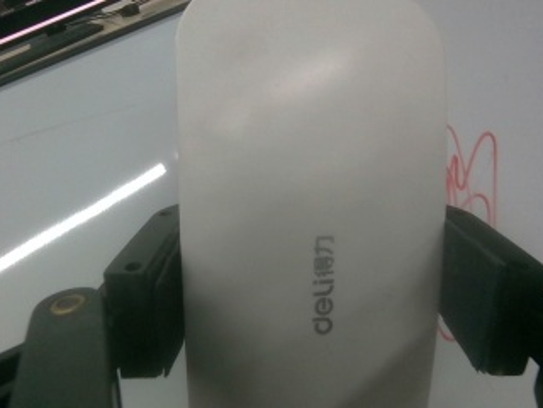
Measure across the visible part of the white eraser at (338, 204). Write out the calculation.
True span ≈ 6.0 cm
Edge pixels: (180, 204), (445, 204)
Span in pixels = 445 - 180 = 265 px
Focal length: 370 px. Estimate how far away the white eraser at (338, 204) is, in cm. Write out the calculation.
Depth = focal length * true span / span in pixels = 370 * 6.0 / 265 = 8.4 cm
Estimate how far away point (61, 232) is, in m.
0.135
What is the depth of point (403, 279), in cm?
8.5
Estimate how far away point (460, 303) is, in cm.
8.0
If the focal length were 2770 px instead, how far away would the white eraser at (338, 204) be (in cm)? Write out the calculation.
Depth = focal length * true span / span in pixels = 2770 * 6.0 / 265 = 62.7 cm
